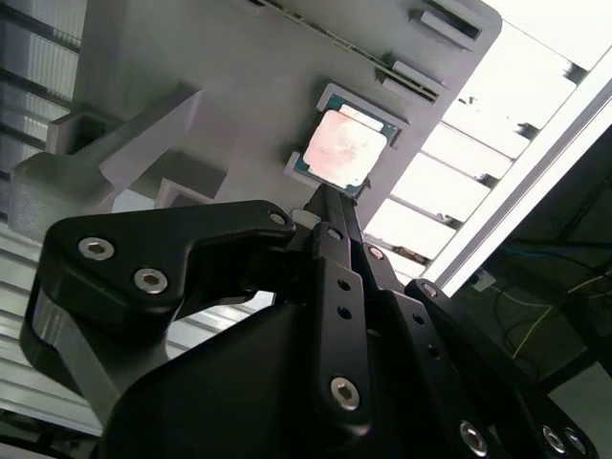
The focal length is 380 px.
<question>what depth is the spot at column 374, row 185 at
Use millimeters. Digits only.</question>
<answer>267</answer>
<question>If you measured straight from the spot at column 611, row 111 to the cpu at column 341, row 147 with a ruler, what would you get? Use millimeters. Digits only.</question>
<answer>173</answer>
<question>How far does the spot at column 477, row 123 lie from the point of view of this shot? Use millimeters. Digits only.</question>
<answer>248</answer>
<question>How far is the cpu at column 341, row 147 from where the picture was taken? Use millimeters. Digits only.</question>
<answer>238</answer>
<question>What's the distance to the spot at column 611, row 111 from the camera position? Use millimeters. Digits only.</question>
<answer>237</answer>
<question>How far would I have to move to get from the spot at column 31, row 312 to the spot at column 185, row 379 in a straight line? Use millimeters. Digits only.</question>
<answer>41</answer>
<question>How far is the spot at column 185, row 379 from where the picture was taken? Use millimeters. Digits only.</question>
<answer>61</answer>
<question>Find out if the spot at column 31, row 312 is farther than 30 millimetres from the camera
Return a boolean.</question>
<answer>True</answer>
